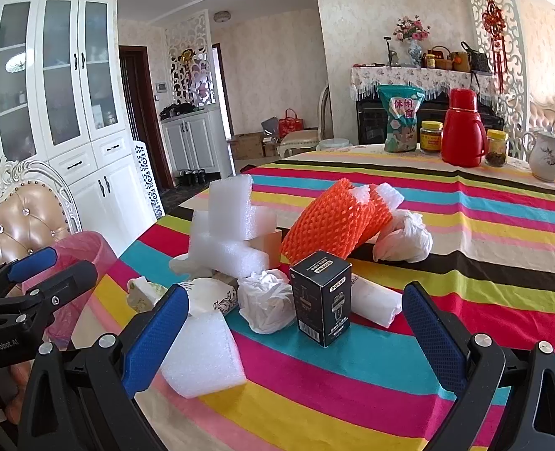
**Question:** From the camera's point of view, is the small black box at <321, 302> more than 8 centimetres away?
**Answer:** yep

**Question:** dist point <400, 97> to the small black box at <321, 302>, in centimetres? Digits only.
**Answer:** 77.6

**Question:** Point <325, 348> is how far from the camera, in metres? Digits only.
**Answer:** 0.230

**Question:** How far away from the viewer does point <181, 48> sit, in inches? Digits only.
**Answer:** 110.3

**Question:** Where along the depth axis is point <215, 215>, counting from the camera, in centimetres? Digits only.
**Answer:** 28.4

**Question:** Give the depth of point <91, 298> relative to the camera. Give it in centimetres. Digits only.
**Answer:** 33.5

